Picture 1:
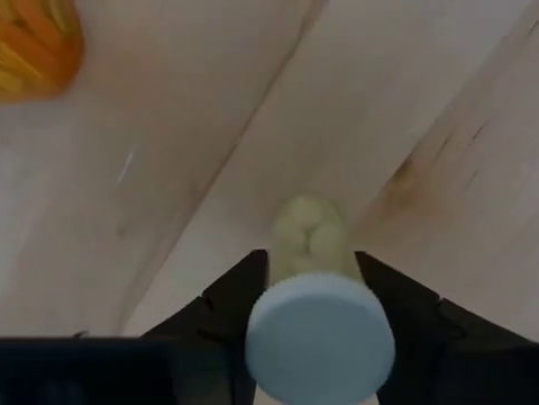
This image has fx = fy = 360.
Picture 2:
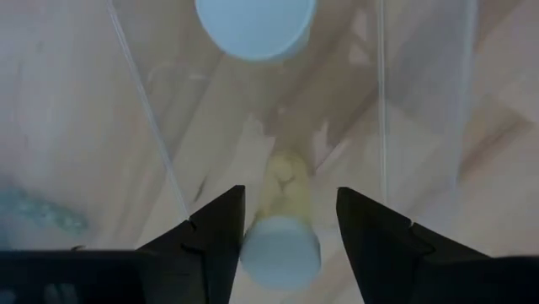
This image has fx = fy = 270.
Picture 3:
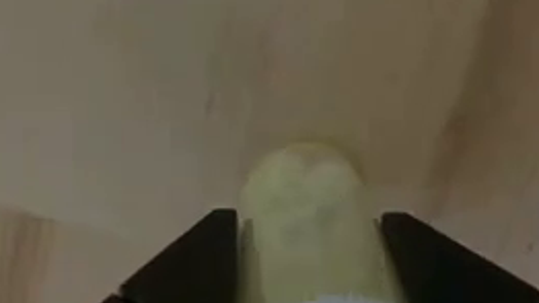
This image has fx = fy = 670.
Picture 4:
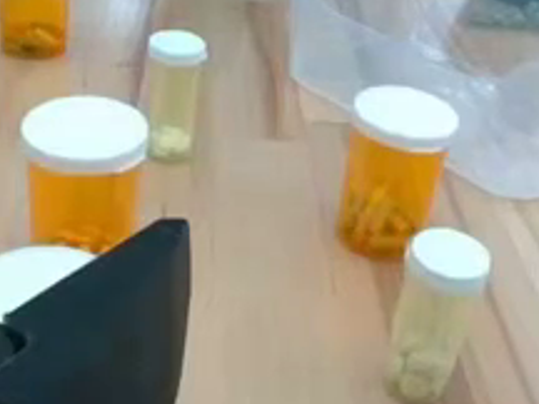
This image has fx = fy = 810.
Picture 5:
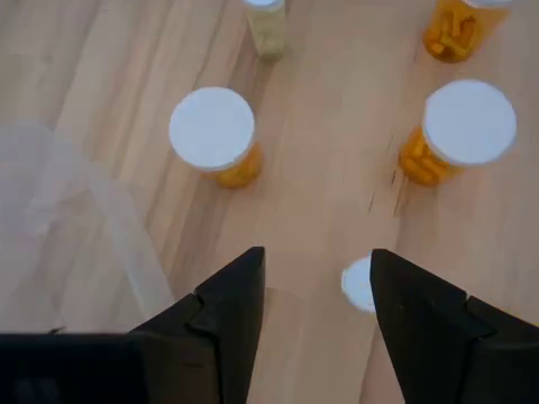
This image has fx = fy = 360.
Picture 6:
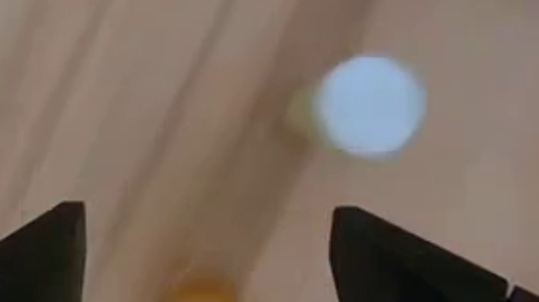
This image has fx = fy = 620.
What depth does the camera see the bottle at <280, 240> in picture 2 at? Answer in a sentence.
It's roughly 8.5 centimetres from the lens.
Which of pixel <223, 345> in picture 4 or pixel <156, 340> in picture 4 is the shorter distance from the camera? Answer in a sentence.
Pretty sure it's pixel <156, 340> in picture 4.
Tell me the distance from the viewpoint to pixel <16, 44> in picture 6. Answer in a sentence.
I'd say 20.4 centimetres.
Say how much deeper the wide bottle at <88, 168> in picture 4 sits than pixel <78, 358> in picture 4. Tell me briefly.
Roughly 22.3 centimetres farther from the camera.
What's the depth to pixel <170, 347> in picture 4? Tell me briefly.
Looks like 9.5 centimetres.
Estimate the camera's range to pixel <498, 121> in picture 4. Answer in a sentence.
It's 40.4 centimetres away.
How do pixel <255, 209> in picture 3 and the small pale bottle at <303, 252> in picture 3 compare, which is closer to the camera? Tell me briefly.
The small pale bottle at <303, 252> in picture 3, it seems.
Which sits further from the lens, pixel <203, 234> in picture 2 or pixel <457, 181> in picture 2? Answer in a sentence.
My answer is pixel <457, 181> in picture 2.
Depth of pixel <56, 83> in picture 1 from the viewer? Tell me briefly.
10.1 centimetres.
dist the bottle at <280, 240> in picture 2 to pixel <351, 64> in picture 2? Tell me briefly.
Close to 8.2 centimetres.
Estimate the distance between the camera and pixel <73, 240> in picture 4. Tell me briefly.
31.3 centimetres.
